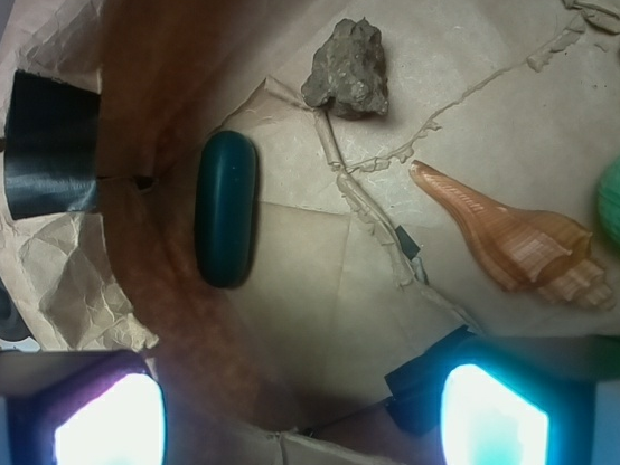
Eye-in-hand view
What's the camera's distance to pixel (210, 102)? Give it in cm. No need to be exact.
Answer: 17 cm
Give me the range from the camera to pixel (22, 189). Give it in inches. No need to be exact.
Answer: 4 in
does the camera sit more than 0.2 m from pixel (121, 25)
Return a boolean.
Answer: false
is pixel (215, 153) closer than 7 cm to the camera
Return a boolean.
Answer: false
